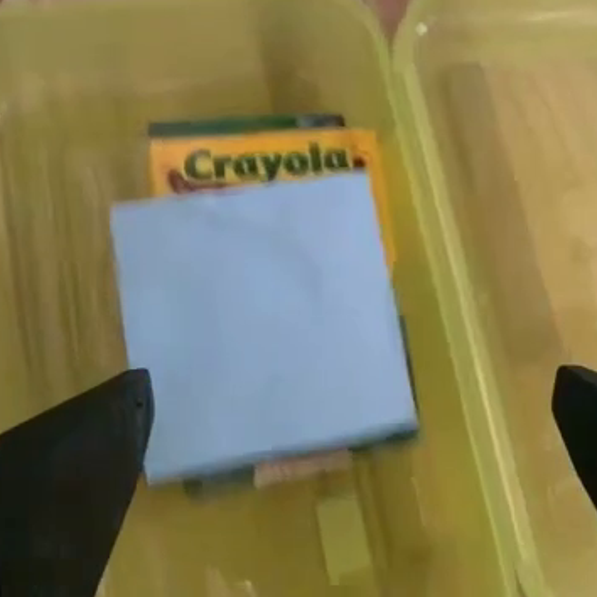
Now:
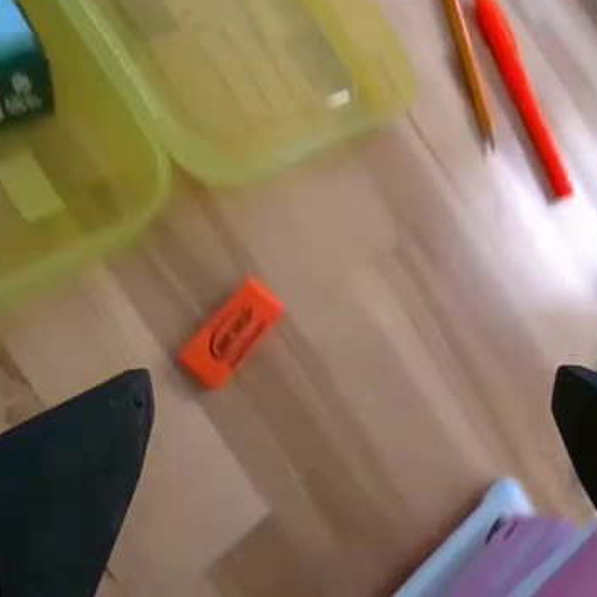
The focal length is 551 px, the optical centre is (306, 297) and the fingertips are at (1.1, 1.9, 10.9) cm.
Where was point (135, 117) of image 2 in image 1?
[493, 526]
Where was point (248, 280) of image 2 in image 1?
out of view
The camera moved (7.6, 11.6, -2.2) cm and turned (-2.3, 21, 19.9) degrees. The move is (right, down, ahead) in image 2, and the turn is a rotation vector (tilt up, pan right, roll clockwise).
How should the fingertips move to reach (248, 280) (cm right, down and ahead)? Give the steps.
In image 1: out of view, so can't triangulate
Depth ~ 22.8 cm
Right of the camera = (x - centre x) * depth / focal length = (248 - 306) * 22.8 / 551 = -2.4 cm
Down from the camera = (y - centre y) * depth / focal length = (280 - 297) * 22.8 / 551 = -0.7 cm
From the fingertips = (right, down, depth) - fingertips = (-2.4, -0.7, 22.8) - (1.1, 1.9, 10.9) = (-3.5, -2.6, 11.9) cm
Between the fingers? no
